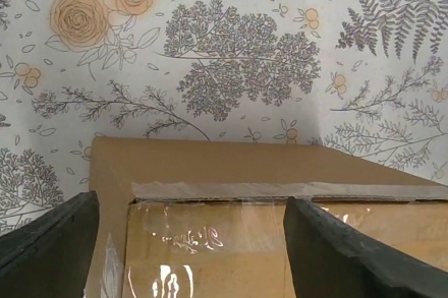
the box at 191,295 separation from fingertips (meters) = 0.055
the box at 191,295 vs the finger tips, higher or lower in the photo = lower
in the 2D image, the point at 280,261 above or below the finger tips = below
